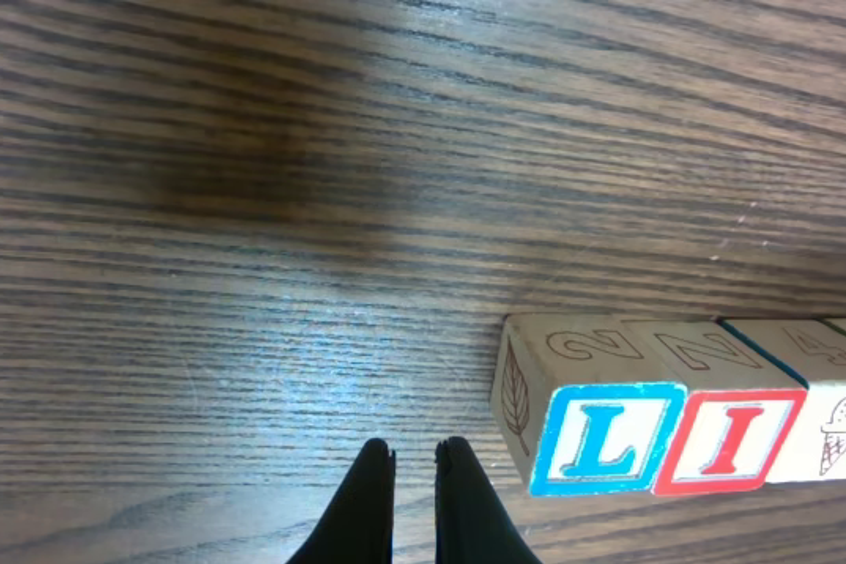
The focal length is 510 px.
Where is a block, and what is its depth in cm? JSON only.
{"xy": [744, 396], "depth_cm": 10.7}
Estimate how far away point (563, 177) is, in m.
0.11
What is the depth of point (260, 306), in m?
0.12
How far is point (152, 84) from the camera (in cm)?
9.4
